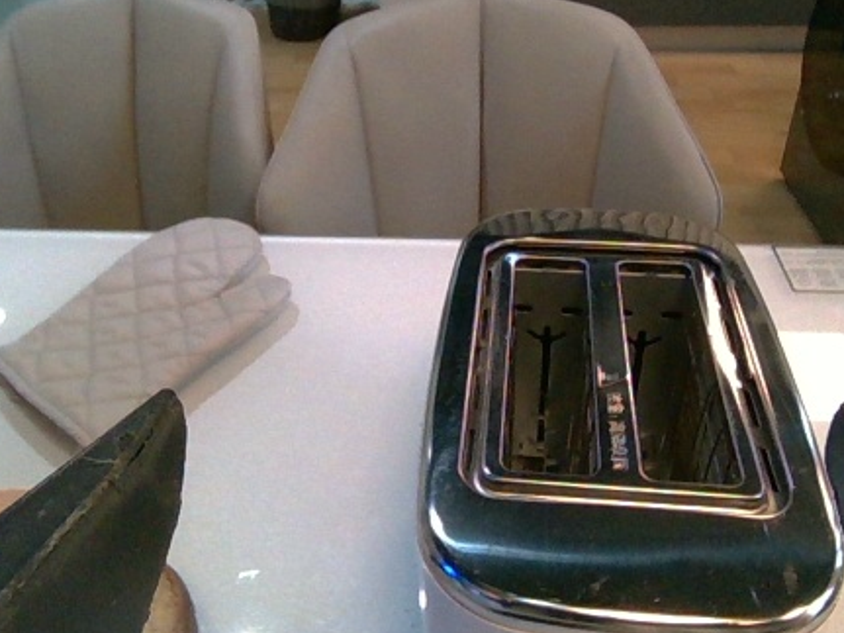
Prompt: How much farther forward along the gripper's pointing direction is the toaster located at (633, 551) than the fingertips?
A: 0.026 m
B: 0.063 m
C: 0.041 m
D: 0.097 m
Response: D

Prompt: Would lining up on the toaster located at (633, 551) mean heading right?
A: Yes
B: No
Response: A

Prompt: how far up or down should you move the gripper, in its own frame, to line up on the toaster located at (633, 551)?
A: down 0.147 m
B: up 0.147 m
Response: A

